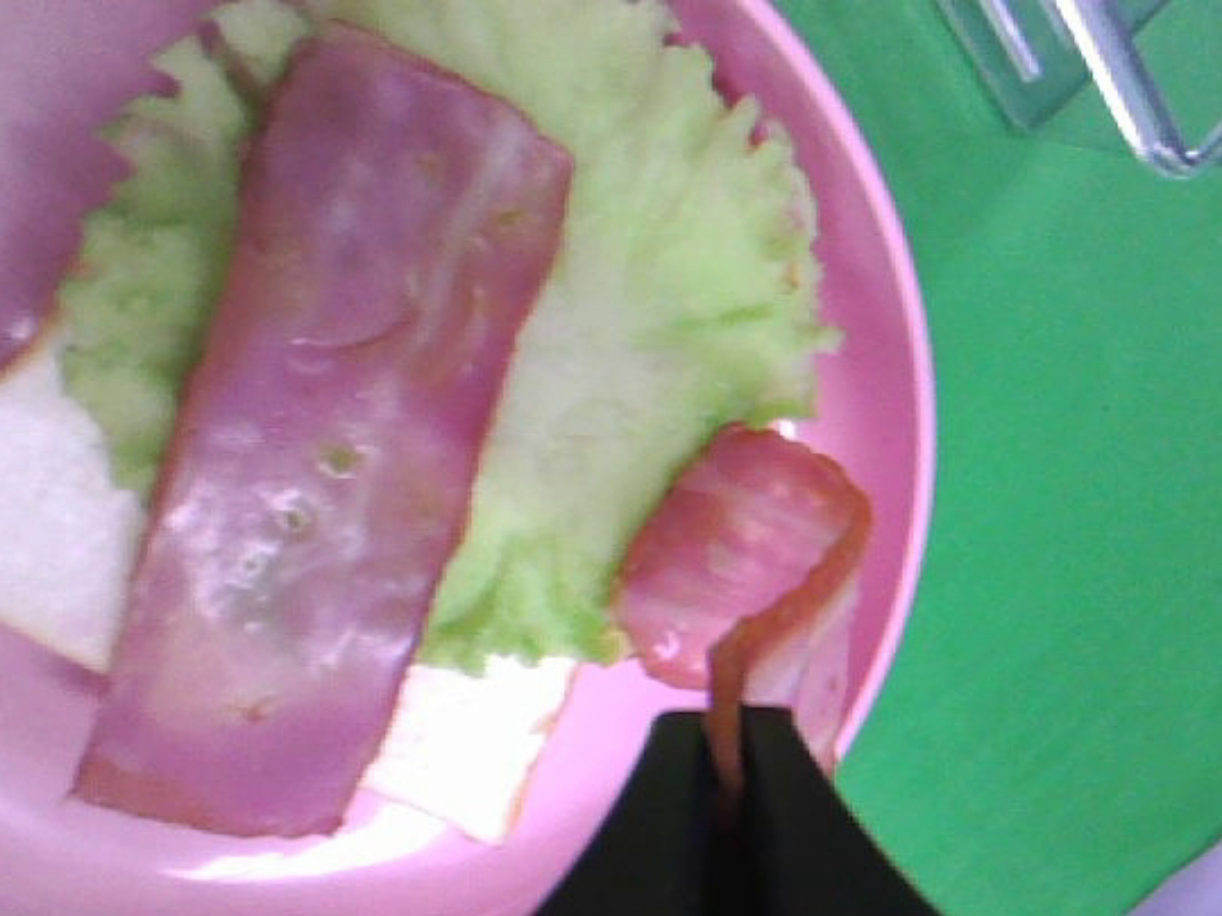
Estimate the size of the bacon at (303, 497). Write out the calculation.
Actual size ~ 12.3 cm
Edges: (195, 824), (445, 73)
Apparent size = sqrt((445 - 195)**2 + (824 - 73)**2) = 792 px
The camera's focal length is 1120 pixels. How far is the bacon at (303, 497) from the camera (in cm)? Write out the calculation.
Depth = focal length * actual size / apparent size = 1120 * 12.3 / 792 = 17.4 cm
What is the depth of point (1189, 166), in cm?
19.5
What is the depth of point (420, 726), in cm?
19.2
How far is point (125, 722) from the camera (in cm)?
17.2
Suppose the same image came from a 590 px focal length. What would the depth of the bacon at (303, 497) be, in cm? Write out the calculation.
Depth = focal length * actual size / apparent size = 590 * 12.3 / 792 = 9.2 cm
